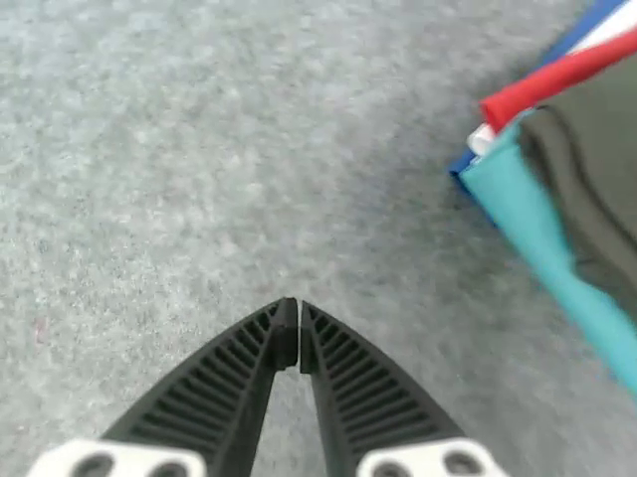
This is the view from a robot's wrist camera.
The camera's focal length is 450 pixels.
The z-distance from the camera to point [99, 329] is 23.0 cm.
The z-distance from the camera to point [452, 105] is 23.0 cm.
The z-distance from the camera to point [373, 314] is 21.9 cm.
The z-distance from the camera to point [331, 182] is 23.1 cm.
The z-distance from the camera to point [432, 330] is 21.6 cm.
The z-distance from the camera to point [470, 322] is 21.5 cm.
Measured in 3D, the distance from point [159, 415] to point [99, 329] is 17.0 cm.
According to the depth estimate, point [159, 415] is 8.4 cm from the camera.
